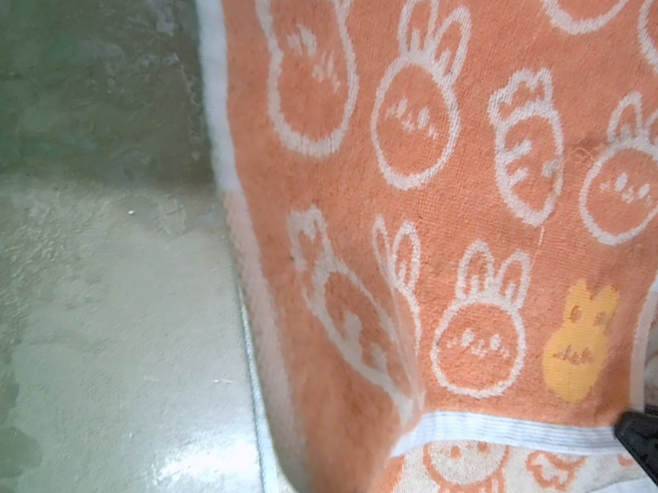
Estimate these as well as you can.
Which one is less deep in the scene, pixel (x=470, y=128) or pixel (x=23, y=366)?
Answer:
Pixel (x=23, y=366)
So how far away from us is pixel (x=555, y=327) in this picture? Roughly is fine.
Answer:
0.21 m
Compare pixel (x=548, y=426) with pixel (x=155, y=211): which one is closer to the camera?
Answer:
Pixel (x=155, y=211)
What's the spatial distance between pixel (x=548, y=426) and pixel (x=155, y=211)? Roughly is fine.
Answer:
0.21 m
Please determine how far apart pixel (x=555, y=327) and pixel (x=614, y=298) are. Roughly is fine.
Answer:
0.04 m
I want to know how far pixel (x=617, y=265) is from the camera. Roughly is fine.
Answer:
0.21 m
